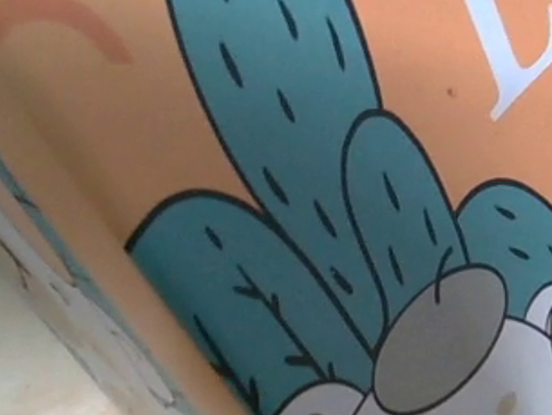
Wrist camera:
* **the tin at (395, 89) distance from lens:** 7.5 centimetres
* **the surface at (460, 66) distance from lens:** 8.0 centimetres
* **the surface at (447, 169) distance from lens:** 7.9 centimetres
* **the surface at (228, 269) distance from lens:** 6.4 centimetres
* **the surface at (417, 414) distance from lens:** 7.7 centimetres
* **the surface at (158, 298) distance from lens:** 6.1 centimetres
